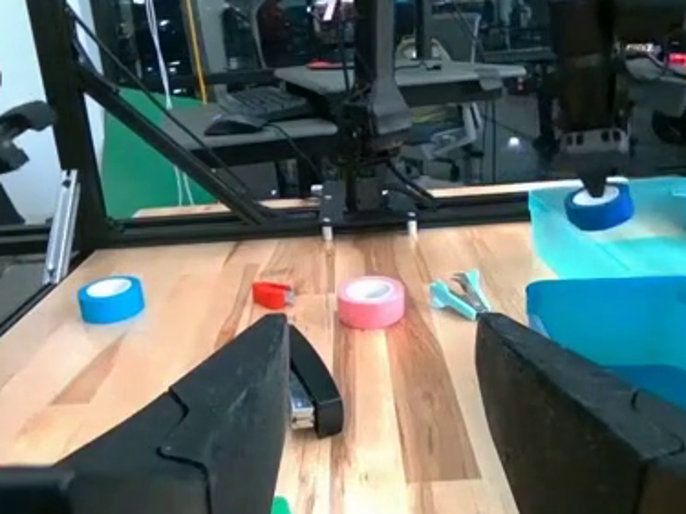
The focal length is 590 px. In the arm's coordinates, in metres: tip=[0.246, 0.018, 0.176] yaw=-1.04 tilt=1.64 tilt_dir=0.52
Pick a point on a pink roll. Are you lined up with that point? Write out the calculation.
Pink roll: at (370, 295)
Where the gripper would land if lowered straight down: below the picture
Error right in the picture ≈ 0.007 m
Error up in the picture ≈ 0.401 m
Picture right, in the arm's axes = (cos(yaw), sin(yaw)) = (cos(-1.04), sin(-1.04)) = (0.506, -0.862)
Picture up, in the arm's axes = (-sin(yaw), cos(yaw)) = (0.862, 0.506)
Move = error right × picture right + error up × picture up = 0.007 × (0.506, -0.862) + 0.401 × (0.862, 0.506) = (0.349, 0.197) m
Goal = tip + move = (0.246, 0.018) + (0.349, 0.197) = (0.595, 0.215) m
Length of the move = √(0.349² + 0.197²) = 0.401 m
Lined up (within 0.02 m)? 0.401 ≥ 0.02, so no
